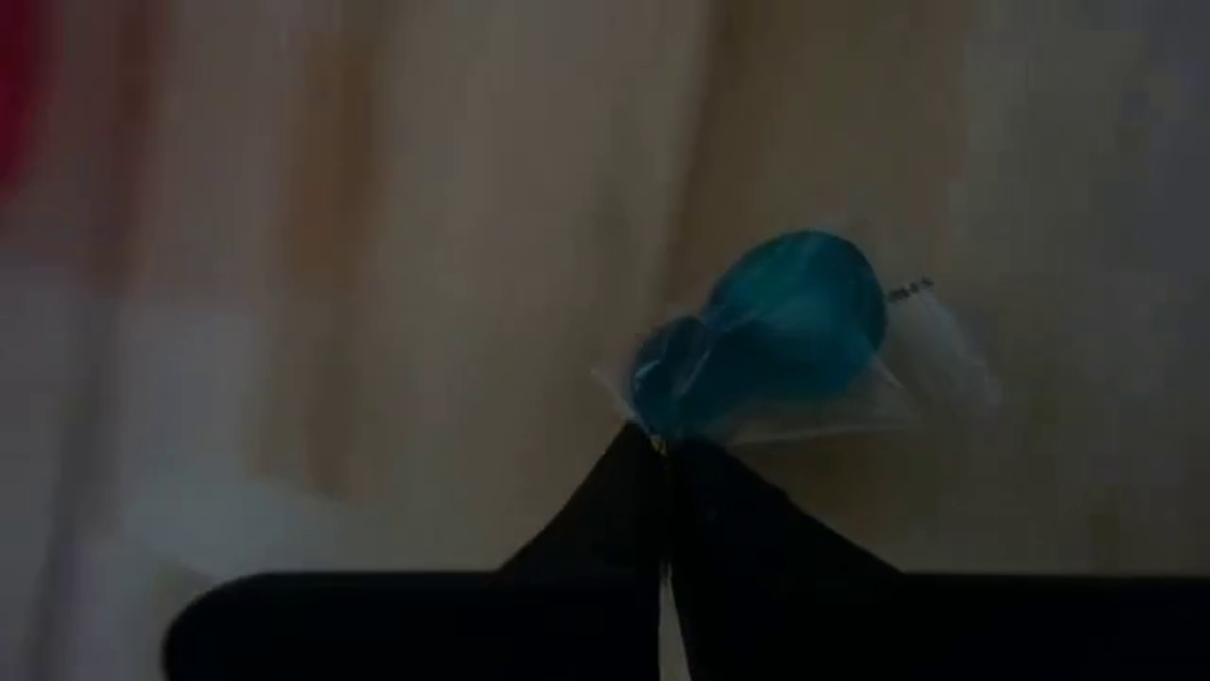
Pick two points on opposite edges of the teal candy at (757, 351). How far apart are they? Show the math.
Real span ≈ 2.5 cm
Endpoints: (729, 271), (776, 401)
Span in the image = sqrt((776 - 729)^2 + (401 - 271)^2) = 138 px
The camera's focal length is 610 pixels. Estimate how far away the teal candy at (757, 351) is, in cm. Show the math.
Depth = focal length * real span / span in the image = 610 * 2.5 / 138 = 11.1 cm
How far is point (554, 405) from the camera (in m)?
0.129
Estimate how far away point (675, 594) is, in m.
0.092
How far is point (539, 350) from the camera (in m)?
0.130
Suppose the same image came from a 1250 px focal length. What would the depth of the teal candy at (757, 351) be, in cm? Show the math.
Depth = focal length * real span / span in the image = 1250 * 2.5 / 138 = 22.6 cm
